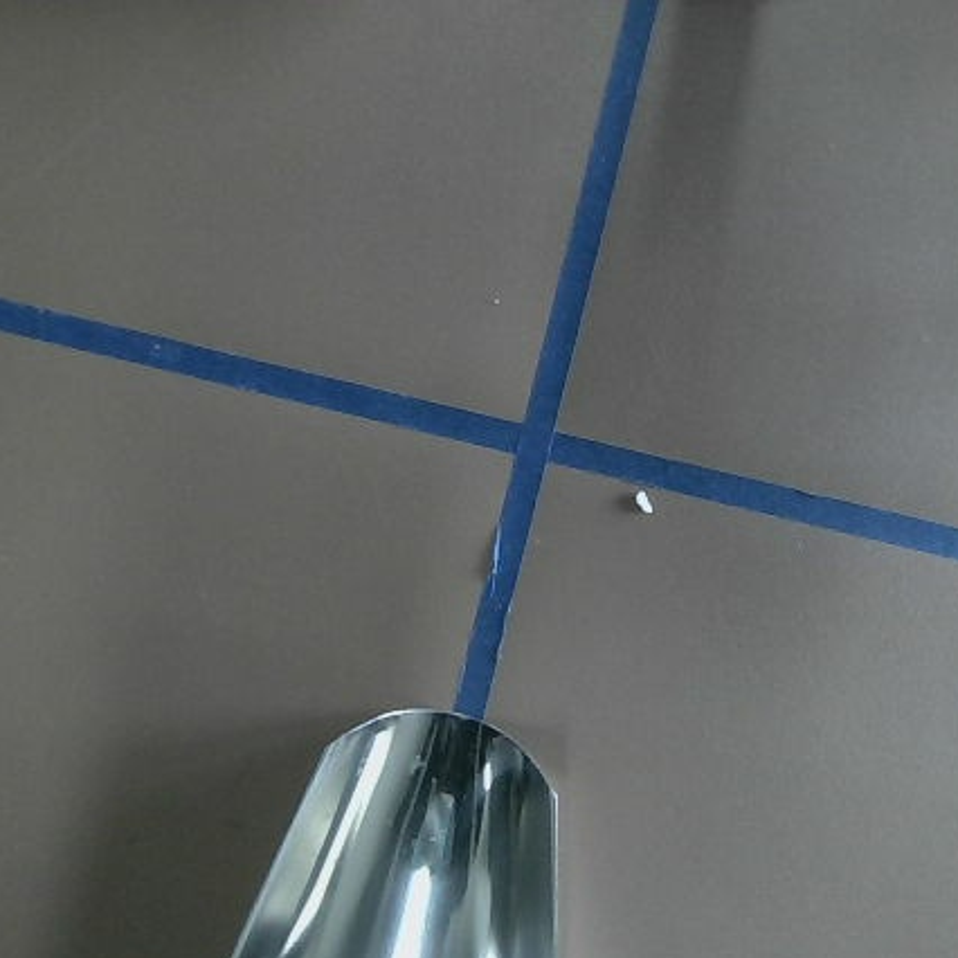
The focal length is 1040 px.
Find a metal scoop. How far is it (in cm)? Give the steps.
Pixel: (394, 945)
Edges: (259, 895), (554, 895)
Apparent span = 554 − 259 = 295 px
Actual span ≈ 8.7 cm
Depth = focal length × actual span ÷ apparent span = 1040 × 8.7 ÷ 295 = 30.7 cm
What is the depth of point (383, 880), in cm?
30.4
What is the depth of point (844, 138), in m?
0.338
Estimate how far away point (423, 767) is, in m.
0.315
